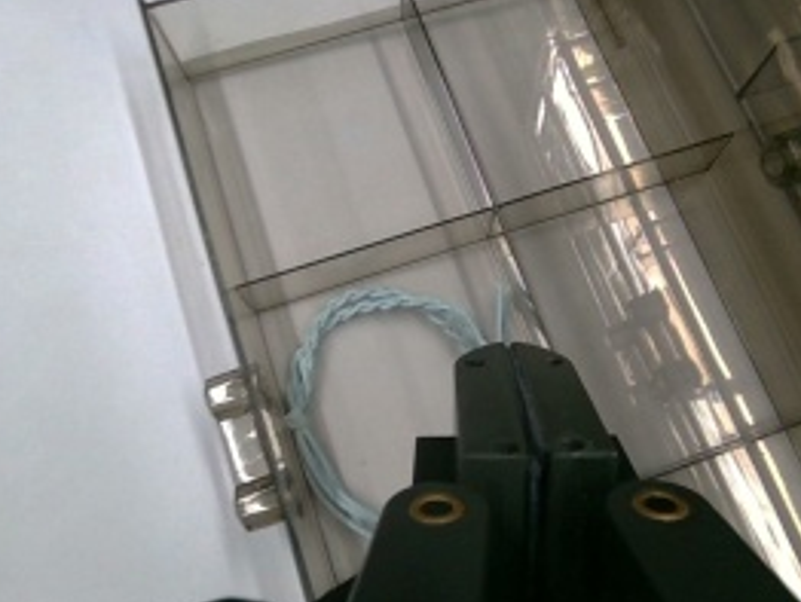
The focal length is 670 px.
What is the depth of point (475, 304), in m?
0.175
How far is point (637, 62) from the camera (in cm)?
18.3
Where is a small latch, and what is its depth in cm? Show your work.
Position in the image: (239, 407)
Endpoints: (232, 374), (268, 523)
Size in the image = √((268 − 232)² + (523 − 374)²) = 153 px
Real size ≈ 3.3 cm
Depth = focal length × real size / size in the image = 670 × 3.3 / 153 = 14.5 cm
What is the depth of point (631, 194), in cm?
18.6
